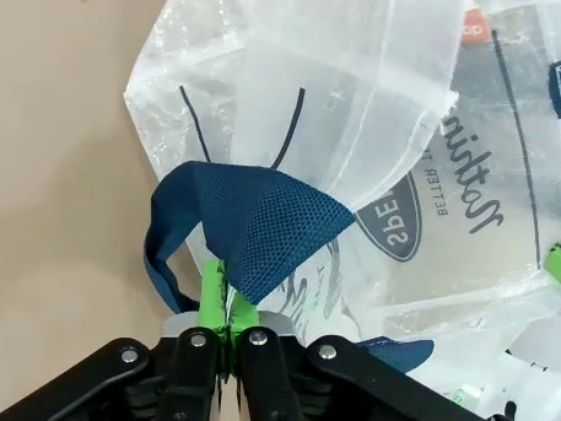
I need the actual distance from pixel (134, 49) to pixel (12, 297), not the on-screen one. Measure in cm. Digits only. 17.9
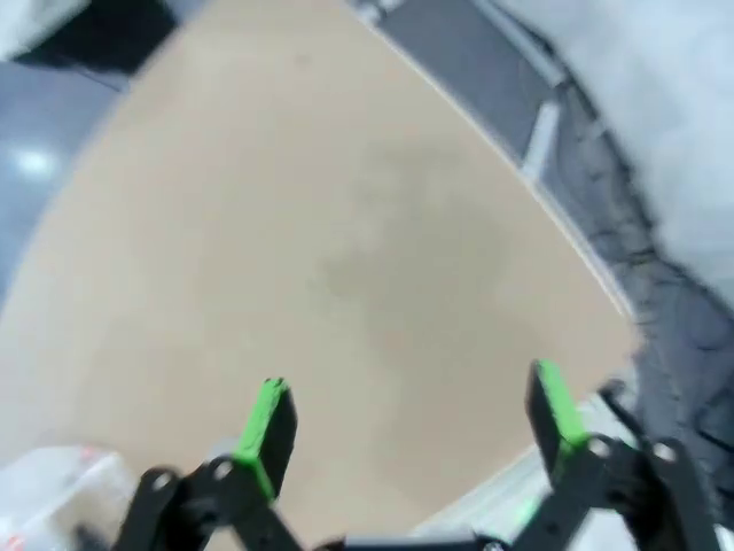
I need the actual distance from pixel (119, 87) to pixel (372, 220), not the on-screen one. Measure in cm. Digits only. 143.8
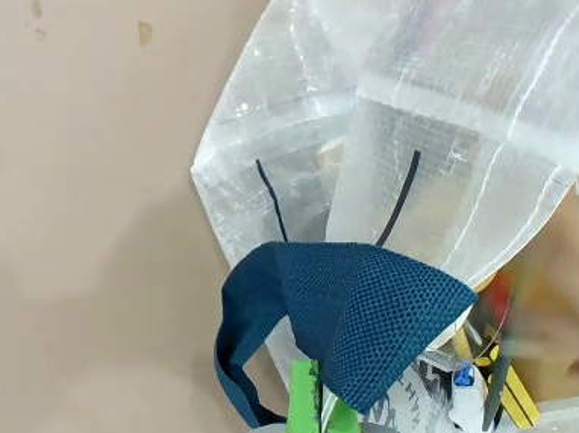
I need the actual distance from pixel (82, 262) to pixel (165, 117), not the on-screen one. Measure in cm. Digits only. 8.5
